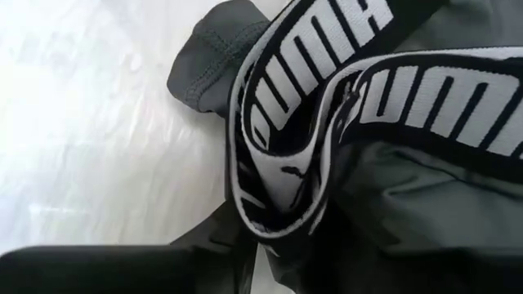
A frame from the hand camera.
> Gripper aimed at the grey cloth located at x=227, y=32, within 0.03 metres?
[A] No
[B] Yes
[A]
> How far does the hand have to reach forward to get level with the grey cloth located at x=227, y=32?
[A] 0.037 metres
[B] 0.017 metres
[A]
